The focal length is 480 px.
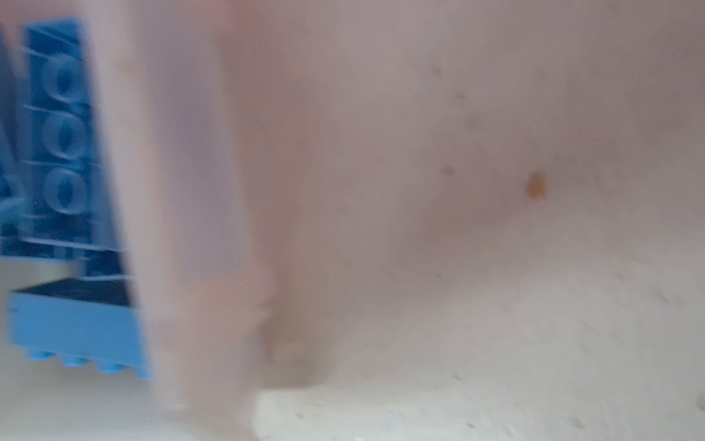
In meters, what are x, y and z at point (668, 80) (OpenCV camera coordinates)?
(0.089, -0.037, 0.155)

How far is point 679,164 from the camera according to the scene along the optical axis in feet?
0.511

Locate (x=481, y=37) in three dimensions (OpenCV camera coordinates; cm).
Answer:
(3.9, -5.4, 16.2)

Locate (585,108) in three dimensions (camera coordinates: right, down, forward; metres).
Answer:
(0.068, -0.031, 0.158)

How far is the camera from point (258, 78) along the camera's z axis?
0.174 m

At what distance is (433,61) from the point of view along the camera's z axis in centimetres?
16.4

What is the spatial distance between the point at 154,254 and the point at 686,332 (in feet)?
0.506

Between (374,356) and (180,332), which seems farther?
(374,356)

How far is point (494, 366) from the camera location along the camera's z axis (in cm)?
16.6

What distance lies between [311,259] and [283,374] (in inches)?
1.71

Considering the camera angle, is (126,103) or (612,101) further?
(612,101)

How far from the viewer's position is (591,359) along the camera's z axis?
0.161 metres

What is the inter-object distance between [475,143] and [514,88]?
0.063ft

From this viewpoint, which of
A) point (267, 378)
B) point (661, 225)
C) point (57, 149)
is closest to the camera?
point (57, 149)

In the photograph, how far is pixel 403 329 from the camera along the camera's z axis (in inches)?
6.71

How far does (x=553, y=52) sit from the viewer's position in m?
0.159

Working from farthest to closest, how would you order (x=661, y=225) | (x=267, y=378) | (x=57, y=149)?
(x=267, y=378) > (x=661, y=225) > (x=57, y=149)

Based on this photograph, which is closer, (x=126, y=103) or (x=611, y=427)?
(x=126, y=103)

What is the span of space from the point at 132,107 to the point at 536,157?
12.2 cm

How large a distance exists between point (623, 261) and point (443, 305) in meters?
0.054

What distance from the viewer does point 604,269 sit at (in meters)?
0.160

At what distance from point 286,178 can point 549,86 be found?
89mm

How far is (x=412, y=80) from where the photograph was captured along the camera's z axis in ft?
0.544
